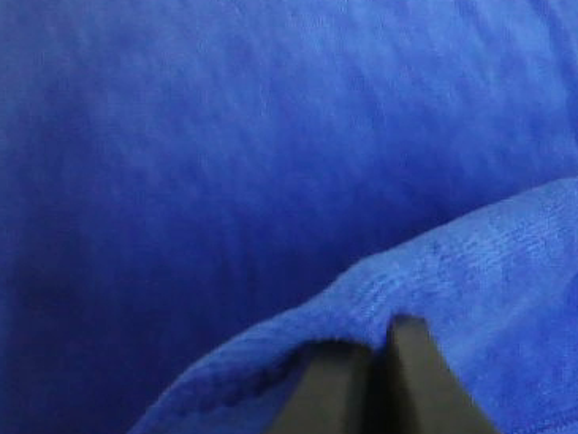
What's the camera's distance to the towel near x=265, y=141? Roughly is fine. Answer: 29 cm
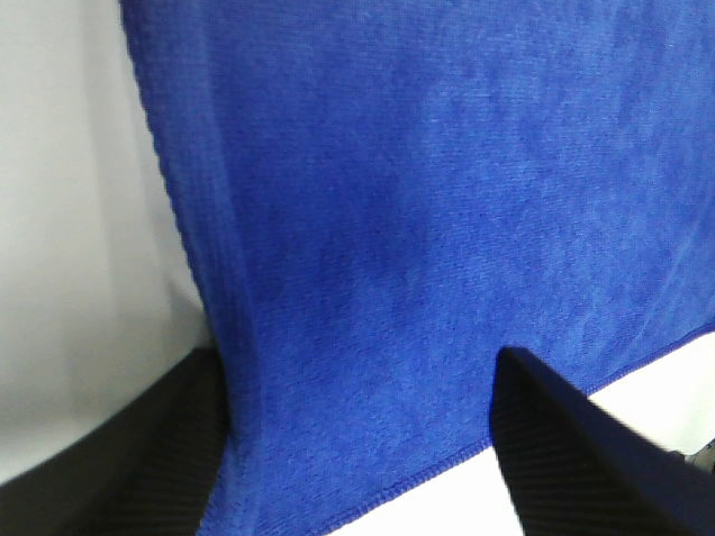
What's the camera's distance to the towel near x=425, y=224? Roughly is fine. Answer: 15 cm
